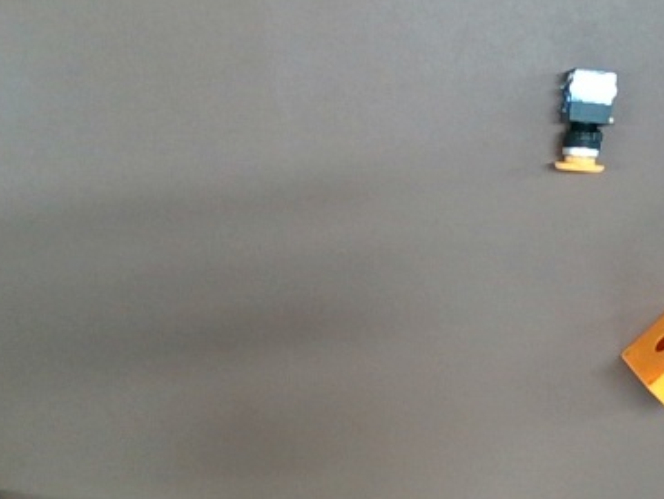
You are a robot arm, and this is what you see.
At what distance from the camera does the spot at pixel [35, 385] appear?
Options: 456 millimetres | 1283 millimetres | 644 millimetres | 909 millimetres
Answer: 644 millimetres
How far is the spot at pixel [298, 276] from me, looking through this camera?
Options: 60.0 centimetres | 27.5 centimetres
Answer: 60.0 centimetres
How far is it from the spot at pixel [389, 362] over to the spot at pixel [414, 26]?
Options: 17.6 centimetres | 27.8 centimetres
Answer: 27.8 centimetres
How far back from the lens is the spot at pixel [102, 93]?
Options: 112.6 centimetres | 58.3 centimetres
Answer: 58.3 centimetres
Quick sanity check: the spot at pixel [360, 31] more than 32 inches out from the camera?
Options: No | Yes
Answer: No
